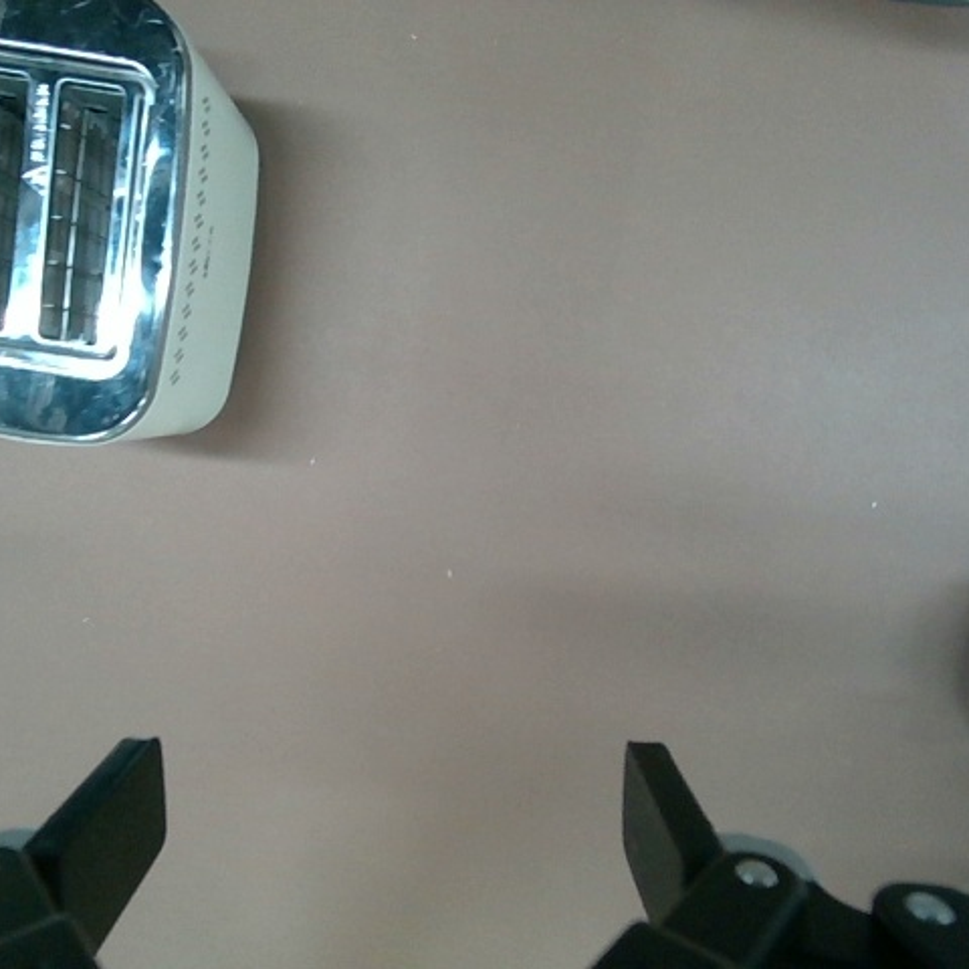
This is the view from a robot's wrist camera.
State whether the toaster seen at (79,172) appears left or right of the gripper. Answer: Left
If the end effector travels 230 mm straight along where it's pointed, does it stop short of the toaster seen at (79,172)? Answer: Yes
What up/down adjustment of the end effector, in its own frame, centers it on the toaster seen at (79,172), in millimeters? Answer: 225 mm up
